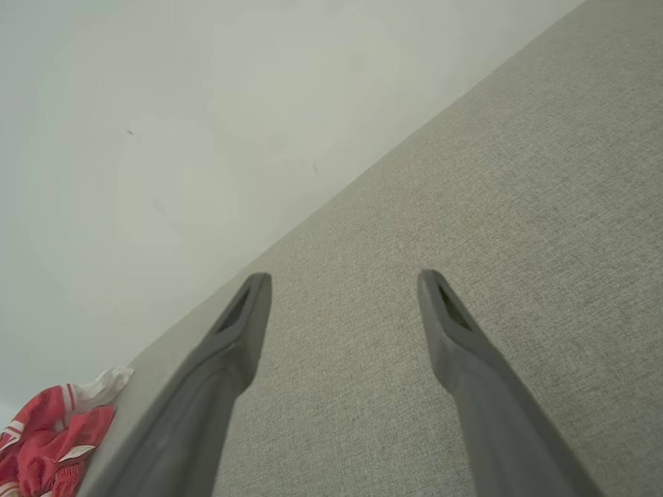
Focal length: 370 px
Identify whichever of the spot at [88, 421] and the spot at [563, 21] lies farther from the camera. the spot at [88, 421]
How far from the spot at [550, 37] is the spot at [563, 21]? 3.2 centimetres
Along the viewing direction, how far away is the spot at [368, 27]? 55.0 centimetres
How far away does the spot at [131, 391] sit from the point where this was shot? 51.6 centimetres
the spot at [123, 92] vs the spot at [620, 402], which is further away the spot at [123, 92]
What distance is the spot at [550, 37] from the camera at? 36.8 centimetres
